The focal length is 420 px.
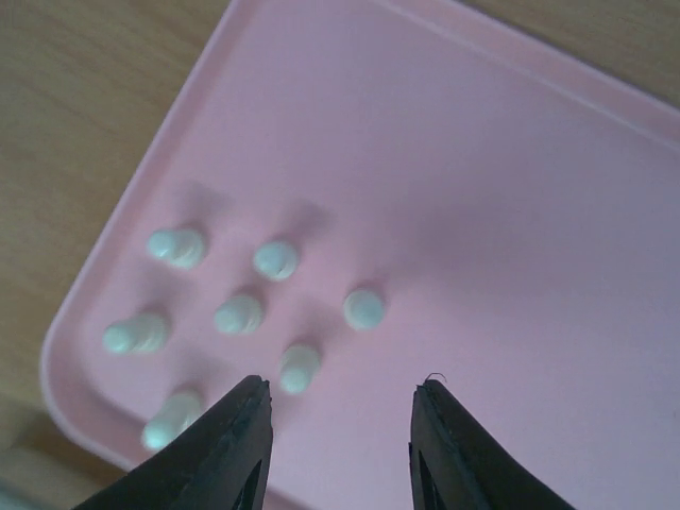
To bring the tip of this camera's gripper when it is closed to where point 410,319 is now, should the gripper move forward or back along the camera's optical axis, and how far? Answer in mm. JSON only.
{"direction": "forward", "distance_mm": 75}

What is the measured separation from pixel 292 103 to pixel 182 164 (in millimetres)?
53

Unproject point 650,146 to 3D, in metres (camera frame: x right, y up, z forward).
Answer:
(0.132, 0.046, 0.175)

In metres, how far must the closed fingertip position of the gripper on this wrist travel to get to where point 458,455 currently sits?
0.04

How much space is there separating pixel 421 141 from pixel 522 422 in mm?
122

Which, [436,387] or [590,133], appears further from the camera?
[590,133]

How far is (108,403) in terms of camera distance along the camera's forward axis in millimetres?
166

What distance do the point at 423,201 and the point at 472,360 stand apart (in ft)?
0.22

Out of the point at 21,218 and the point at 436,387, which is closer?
the point at 436,387

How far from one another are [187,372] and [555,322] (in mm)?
151

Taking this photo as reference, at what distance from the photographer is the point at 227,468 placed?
0.218 feet

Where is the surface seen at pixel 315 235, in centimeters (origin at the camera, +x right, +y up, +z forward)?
(-1.1, 0.8, 17.2)

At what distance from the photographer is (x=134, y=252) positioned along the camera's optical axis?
0.557 ft

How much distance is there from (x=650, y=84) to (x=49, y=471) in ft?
0.97

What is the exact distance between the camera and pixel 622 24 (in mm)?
180

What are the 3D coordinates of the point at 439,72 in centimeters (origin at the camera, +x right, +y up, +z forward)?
(4.2, 7.7, 17.7)

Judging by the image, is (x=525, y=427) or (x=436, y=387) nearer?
(x=436, y=387)

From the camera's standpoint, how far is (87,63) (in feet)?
0.59

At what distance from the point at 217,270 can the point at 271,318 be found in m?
0.03

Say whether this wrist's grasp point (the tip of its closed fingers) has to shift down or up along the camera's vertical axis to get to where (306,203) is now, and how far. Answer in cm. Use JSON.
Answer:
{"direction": "up", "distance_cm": 5.5}

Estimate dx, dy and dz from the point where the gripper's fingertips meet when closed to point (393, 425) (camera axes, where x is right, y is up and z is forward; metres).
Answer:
(0.020, -0.035, 0.072)

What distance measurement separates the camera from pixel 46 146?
176 millimetres

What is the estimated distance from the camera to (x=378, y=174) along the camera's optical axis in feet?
0.57

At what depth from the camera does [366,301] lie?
163mm

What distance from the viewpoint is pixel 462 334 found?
17.0 centimetres
